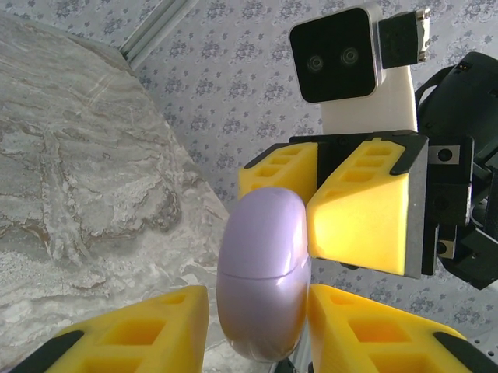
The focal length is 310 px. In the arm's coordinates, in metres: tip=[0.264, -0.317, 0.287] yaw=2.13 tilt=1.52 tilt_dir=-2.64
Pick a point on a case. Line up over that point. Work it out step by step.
Case: at (264, 265)
Going straight down, the gripper lands: below the picture
Gap right in the picture ~ -0.020 m
Gap up in the picture ~ -0.013 m, after correcting for the viewing angle (in raw pixels, the point is above the landing spot)
Picture right, in the arm's axes = (cos(yaw), sin(yaw)) = (cos(2.13), sin(2.13)) = (-0.531, 0.848)
Picture up, in the arm's axes = (-sin(yaw), cos(yaw)) = (-0.848, -0.531)
Move = gap right * picture right + gap up * picture up = -0.020 * (-0.531, 0.848) + (-0.013) * (-0.848, -0.531) = (0.022, -0.010) m
Goal = tip + move = (0.264, -0.317) + (0.022, -0.010) = (0.286, -0.327) m
Length of the move = sqrt(0.022**2 + (-0.010)**2) = 0.024 m
Already lined up (within 0.02 m)? 0.024 >= 0.02, so no
